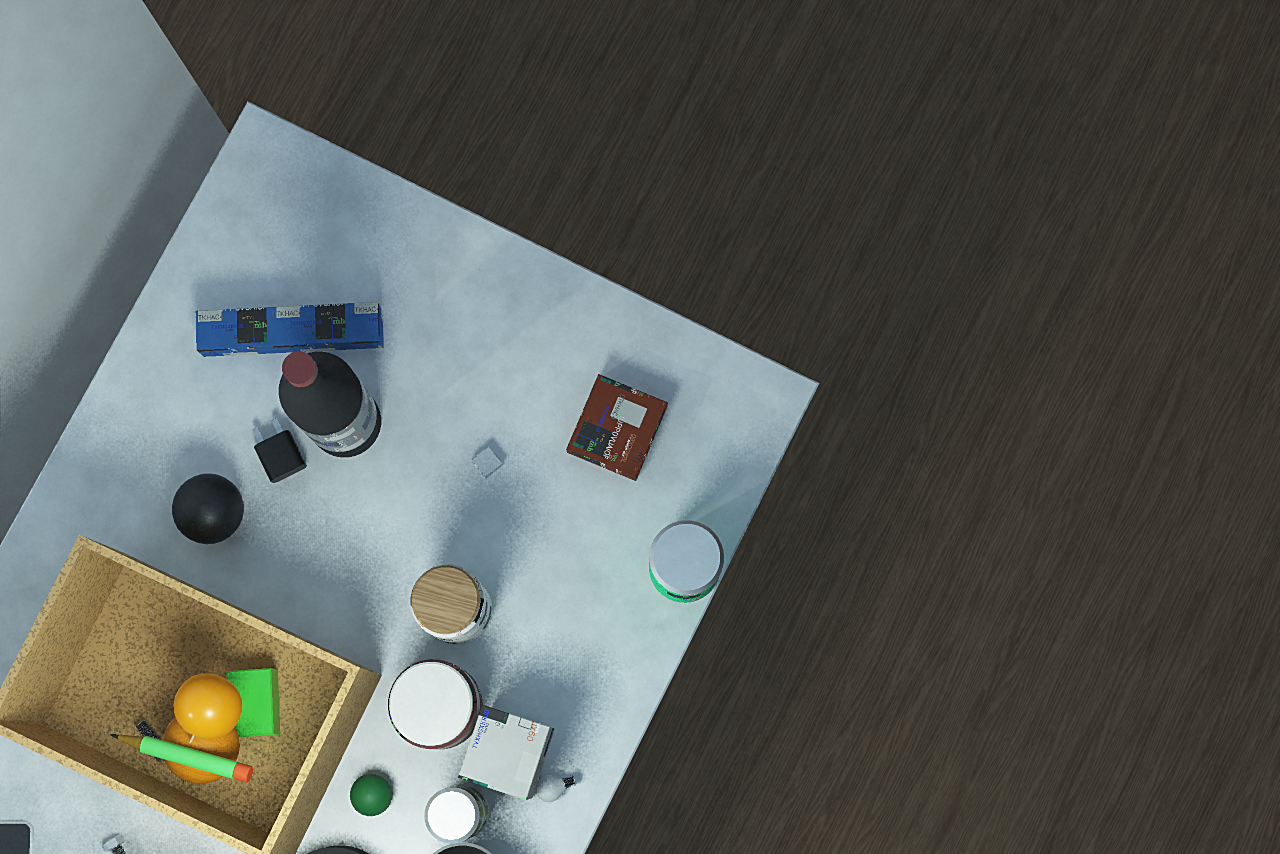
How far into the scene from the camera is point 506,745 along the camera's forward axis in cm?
198.6

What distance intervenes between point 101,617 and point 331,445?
0.31 metres

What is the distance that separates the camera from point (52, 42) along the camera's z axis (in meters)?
1.91

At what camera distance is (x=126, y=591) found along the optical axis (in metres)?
2.13

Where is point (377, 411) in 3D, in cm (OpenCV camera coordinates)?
(-27.2, -1.6, 213.0)

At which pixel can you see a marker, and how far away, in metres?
[189, 757], 1.975 metres

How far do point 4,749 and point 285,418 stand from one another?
0.44 metres

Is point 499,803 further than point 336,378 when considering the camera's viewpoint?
Yes

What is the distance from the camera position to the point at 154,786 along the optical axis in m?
2.02

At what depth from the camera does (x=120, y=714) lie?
2106mm

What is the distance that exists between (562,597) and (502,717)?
0.595ft

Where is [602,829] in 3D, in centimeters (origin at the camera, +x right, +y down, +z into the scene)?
(-4.9, 52.6, 268.3)

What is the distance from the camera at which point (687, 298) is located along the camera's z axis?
2.80 meters

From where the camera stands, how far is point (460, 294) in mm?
2180

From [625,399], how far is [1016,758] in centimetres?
89.0

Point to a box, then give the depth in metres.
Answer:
[506,753], 1.985 metres

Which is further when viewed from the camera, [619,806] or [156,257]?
[619,806]

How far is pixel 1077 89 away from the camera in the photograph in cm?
284.5

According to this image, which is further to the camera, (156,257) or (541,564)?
(156,257)
